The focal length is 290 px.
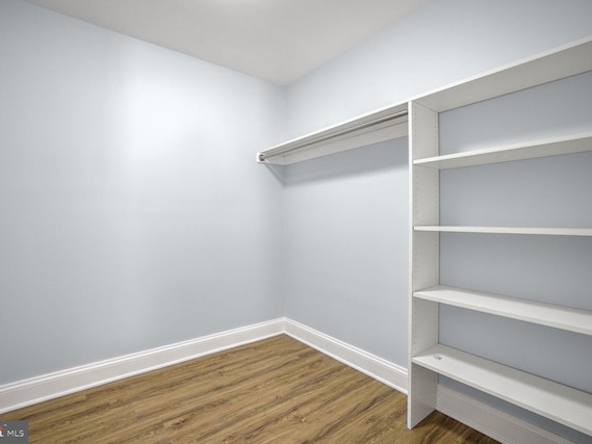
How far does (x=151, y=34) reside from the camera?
88.6 inches

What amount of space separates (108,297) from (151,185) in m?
0.93

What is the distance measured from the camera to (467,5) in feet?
5.81

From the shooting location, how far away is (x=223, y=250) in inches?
108

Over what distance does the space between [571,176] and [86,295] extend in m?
3.02

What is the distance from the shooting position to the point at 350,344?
249 centimetres

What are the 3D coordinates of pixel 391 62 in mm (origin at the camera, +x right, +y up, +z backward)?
(703, 1171, -2161)

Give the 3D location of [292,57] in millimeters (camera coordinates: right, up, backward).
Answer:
(-30, 1474, -2612)

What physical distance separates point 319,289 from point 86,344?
6.25 ft

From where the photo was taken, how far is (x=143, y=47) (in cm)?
232

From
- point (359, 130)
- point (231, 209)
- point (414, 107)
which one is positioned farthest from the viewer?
point (231, 209)

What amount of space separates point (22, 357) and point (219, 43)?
106 inches

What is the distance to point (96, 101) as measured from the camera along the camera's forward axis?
2118 millimetres

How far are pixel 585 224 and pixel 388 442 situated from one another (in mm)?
1477

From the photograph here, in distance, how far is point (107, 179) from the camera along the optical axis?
218cm

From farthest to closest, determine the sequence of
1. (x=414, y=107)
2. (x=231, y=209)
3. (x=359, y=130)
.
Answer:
(x=231, y=209), (x=359, y=130), (x=414, y=107)

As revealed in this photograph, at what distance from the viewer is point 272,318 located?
3.08 metres

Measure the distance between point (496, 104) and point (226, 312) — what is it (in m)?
2.59

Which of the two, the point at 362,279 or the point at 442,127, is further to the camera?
the point at 362,279

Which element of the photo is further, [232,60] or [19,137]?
[232,60]

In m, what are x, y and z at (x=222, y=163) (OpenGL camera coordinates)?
(-0.70, 0.55, -2.74)

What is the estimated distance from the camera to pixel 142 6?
1.95m

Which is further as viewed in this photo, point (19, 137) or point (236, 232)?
point (236, 232)
